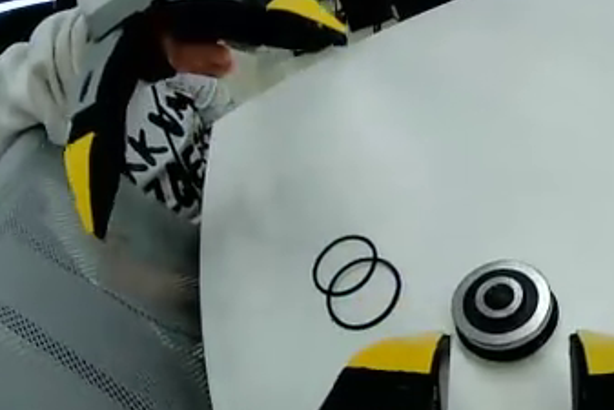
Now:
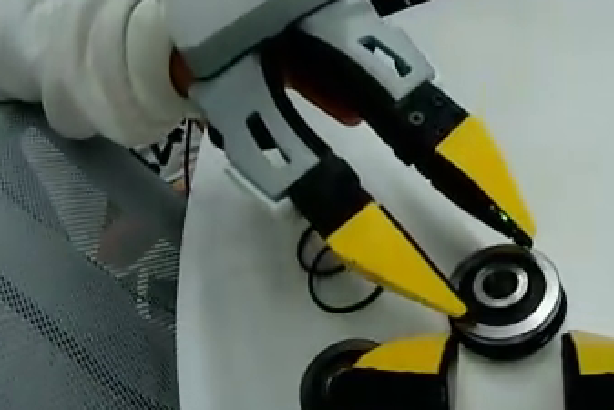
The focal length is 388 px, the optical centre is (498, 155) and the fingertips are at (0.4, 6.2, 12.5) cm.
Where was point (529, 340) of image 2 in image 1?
[526, 345]
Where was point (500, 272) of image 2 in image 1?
[498, 286]
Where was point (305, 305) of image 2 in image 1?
[325, 324]
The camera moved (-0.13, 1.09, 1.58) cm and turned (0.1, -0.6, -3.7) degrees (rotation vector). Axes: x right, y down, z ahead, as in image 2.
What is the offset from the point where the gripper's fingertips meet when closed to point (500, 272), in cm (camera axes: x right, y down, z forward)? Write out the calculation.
In image 1: (498, 286)
Lens distortion: too large to triangulate
Depth by eye ≈ 13.1 cm
Right of the camera ≈ 0.1 cm
Down from the camera ≈ 4.1 cm
From the fingertips = (right, down, depth) − fingertips = (0.1, 4.1, 13.1) − (0.4, 6.2, 12.5) = (-0.3, -2.1, 0.6) cm
Between the fingers? no
